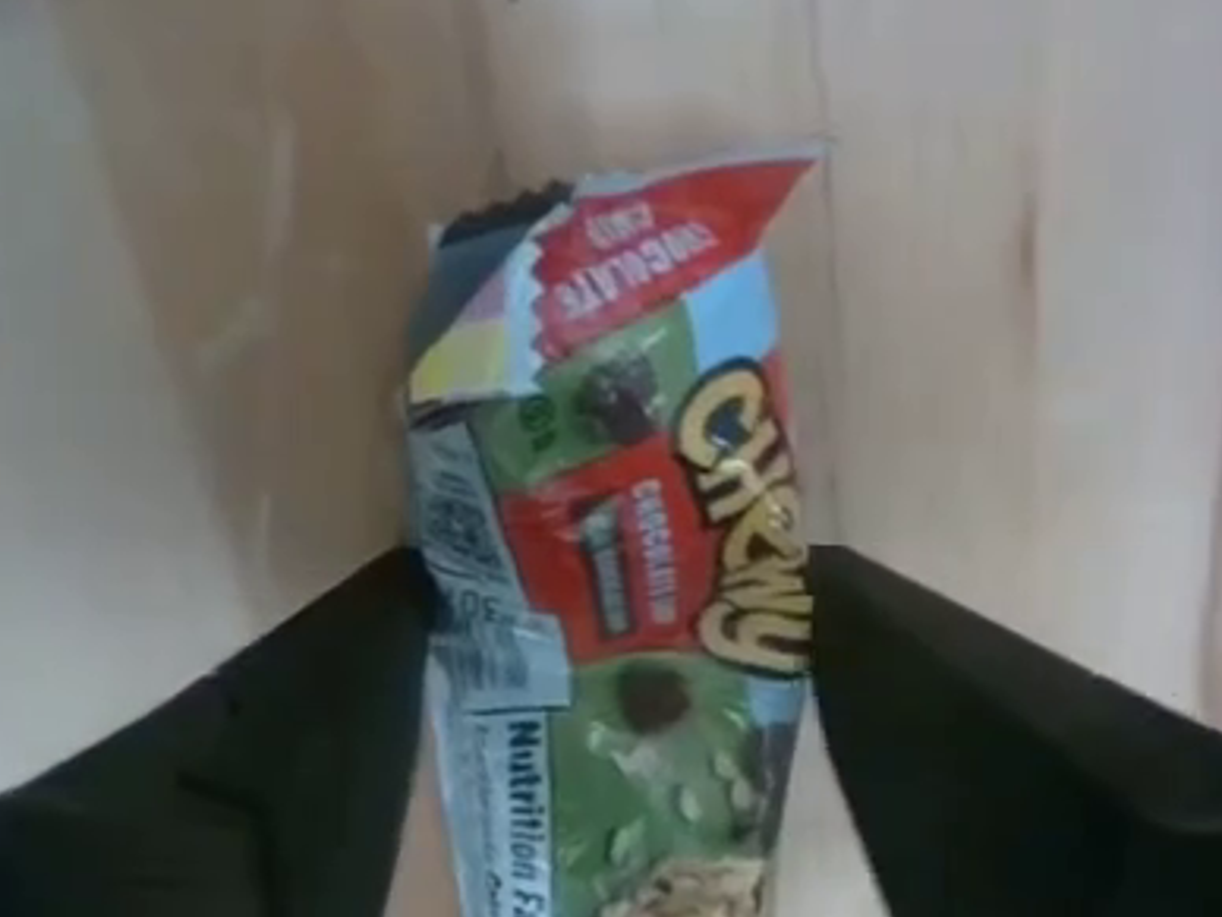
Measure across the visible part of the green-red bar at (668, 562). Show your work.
Actual size ≈ 3.5 cm
Edges: (425, 561), (806, 563)
Size in pixels = √((806 - 425)² + (563 - 561)²) = 381 px
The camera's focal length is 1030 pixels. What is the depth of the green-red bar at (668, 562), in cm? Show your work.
Depth = focal length × actual size / size in pixels = 1030 × 3.5 / 381 = 9.5 cm
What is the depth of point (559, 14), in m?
0.09
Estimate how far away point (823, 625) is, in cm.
10.0
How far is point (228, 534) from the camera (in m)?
0.10
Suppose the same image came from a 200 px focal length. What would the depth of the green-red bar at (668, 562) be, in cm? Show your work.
Depth = focal length × actual size / size in pixels = 200 × 3.5 / 381 = 1.8 cm
